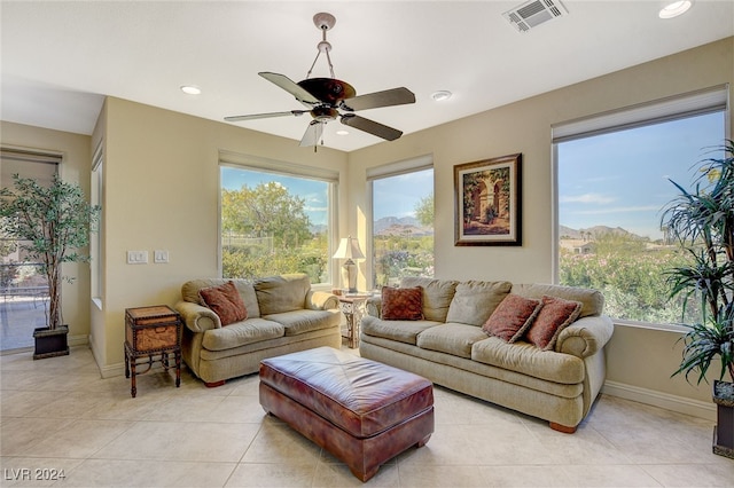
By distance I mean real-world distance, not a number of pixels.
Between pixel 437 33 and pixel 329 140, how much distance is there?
2.65m

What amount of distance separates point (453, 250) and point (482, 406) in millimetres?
1809

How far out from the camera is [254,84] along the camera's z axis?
319 cm

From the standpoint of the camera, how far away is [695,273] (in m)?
2.31

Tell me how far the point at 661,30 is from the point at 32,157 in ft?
20.6

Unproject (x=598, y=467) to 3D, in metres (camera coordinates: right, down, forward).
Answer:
(1.33, 1.29, 2.06)

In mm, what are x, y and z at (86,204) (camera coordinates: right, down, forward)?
(-3258, -460, 4148)

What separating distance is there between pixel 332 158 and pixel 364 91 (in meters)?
2.07

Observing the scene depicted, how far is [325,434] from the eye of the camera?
212cm

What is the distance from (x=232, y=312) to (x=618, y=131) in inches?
155

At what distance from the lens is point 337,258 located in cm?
493

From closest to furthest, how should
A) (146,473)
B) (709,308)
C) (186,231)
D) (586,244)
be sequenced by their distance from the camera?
(146,473) → (709,308) → (586,244) → (186,231)

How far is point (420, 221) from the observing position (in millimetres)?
4688

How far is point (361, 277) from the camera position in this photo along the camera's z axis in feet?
17.5

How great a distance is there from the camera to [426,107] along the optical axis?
3.75 m

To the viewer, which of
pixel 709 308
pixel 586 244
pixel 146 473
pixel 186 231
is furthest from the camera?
pixel 186 231

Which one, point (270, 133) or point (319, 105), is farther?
point (270, 133)

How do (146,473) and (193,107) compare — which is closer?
(146,473)

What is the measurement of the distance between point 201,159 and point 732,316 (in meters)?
4.71

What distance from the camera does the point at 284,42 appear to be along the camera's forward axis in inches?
99.0

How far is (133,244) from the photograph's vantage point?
11.8ft

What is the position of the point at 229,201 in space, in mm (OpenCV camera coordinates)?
(-1694, -532, 4414)

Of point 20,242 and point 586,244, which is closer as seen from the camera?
point 586,244
